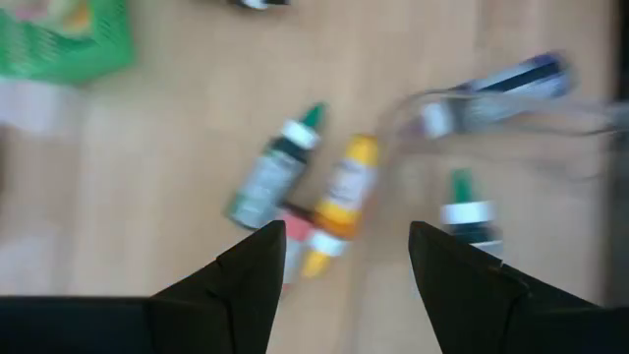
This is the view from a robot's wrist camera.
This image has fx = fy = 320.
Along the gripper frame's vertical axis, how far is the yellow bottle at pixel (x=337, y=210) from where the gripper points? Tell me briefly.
Shift 49 mm down.

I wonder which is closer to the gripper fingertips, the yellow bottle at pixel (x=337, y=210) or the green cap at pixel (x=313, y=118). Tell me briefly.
The yellow bottle.

